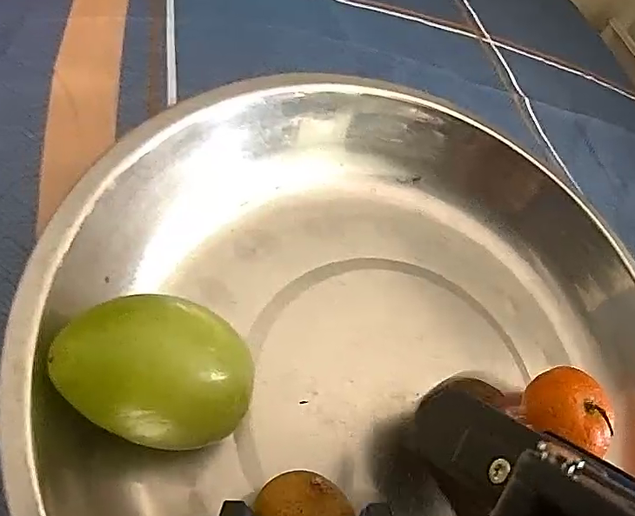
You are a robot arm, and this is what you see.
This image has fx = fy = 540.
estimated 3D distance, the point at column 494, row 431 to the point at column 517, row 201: 5.0 inches
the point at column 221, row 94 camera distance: 6.5 inches
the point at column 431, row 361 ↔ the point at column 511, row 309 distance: 1.8 inches
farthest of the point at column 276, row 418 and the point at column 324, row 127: the point at column 324, row 127
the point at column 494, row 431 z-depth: 4.2 inches
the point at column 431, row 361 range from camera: 7.0 inches
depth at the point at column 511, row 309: 7.9 inches
